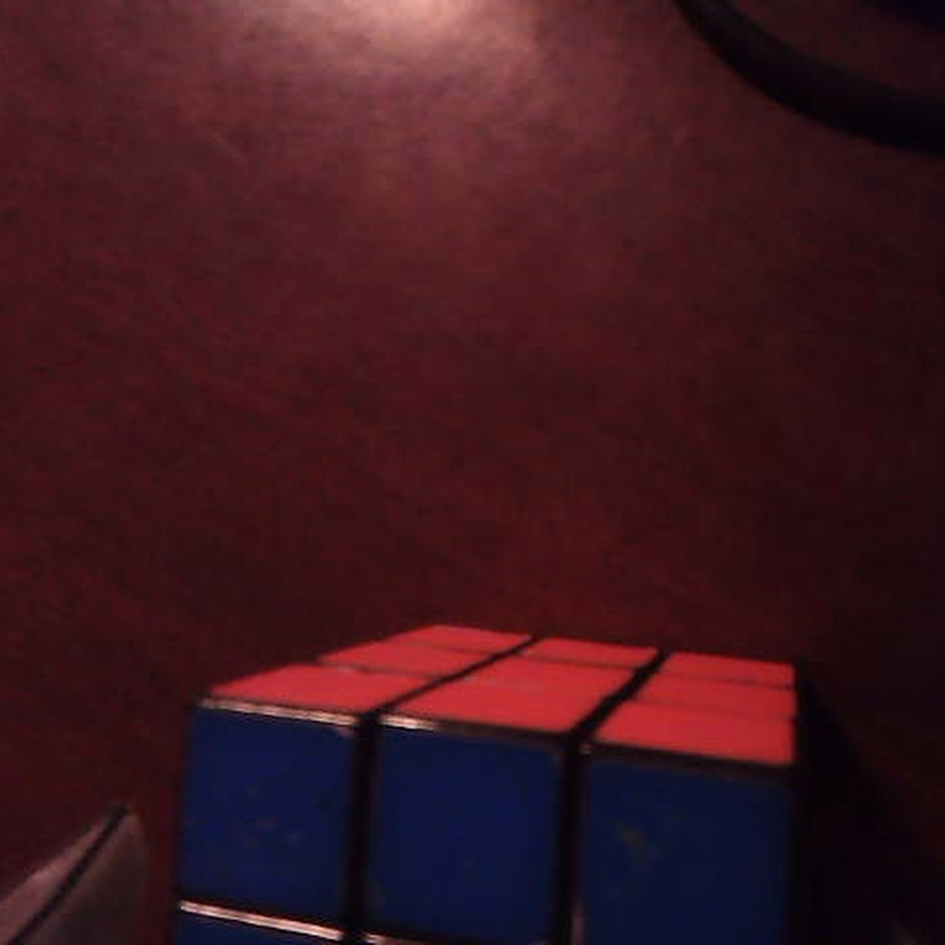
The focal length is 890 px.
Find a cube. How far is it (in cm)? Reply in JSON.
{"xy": [688, 796], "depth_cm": 7.3}
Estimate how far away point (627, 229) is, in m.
0.138
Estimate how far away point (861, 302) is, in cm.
12.9
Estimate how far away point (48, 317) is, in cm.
16.1
